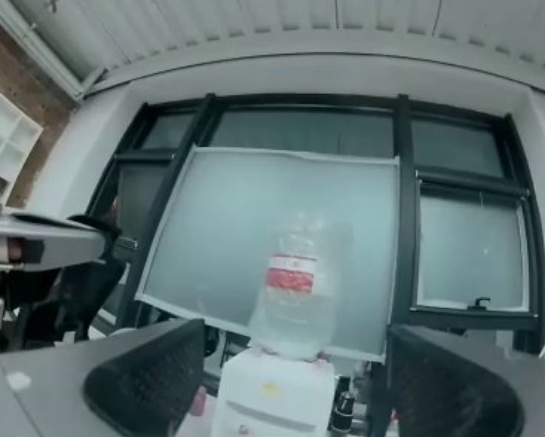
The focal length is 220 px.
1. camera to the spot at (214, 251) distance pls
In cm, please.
145.7 cm
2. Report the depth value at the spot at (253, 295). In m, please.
1.309 m
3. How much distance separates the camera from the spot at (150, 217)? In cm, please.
158.3 cm
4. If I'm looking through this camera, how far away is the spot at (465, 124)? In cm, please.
136.8 cm
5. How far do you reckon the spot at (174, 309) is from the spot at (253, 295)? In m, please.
0.562 m
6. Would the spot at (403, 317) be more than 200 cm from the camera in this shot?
no
